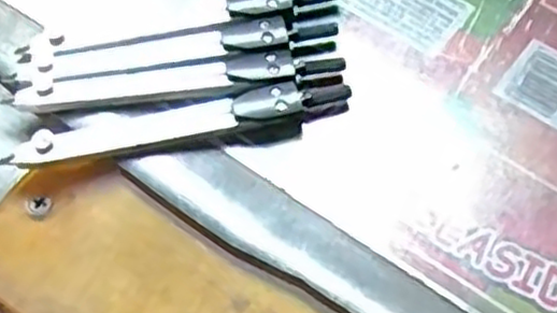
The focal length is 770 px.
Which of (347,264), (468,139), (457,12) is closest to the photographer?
(347,264)

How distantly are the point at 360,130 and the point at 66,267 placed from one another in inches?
4.28

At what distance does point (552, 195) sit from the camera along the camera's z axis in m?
0.254

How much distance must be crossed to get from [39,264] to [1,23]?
0.100m

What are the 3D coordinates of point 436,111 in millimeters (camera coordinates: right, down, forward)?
(54, -15, 272)

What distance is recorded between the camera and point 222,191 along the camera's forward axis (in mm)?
249

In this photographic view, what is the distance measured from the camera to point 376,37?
28.6 centimetres

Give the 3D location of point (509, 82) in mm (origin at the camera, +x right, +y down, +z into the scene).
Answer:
(80, -26, 276)

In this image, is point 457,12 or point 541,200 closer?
point 541,200

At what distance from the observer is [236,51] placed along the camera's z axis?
272mm

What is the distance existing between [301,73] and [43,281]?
11.0cm

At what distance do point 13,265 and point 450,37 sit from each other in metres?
0.172

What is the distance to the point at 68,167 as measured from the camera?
9.92 inches

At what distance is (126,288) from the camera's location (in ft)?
0.771

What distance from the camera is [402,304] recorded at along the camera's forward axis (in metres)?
0.230

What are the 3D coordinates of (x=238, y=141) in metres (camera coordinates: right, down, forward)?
(-0.014, -0.005, 0.264)

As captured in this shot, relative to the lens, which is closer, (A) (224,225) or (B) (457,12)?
(A) (224,225)

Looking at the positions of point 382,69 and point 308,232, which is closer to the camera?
point 308,232

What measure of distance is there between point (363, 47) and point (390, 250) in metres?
0.080

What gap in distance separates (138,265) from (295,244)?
0.163 ft

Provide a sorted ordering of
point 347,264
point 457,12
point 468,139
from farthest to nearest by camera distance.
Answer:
point 457,12
point 468,139
point 347,264

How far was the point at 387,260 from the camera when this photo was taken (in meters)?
0.239

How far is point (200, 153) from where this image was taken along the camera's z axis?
25.7cm
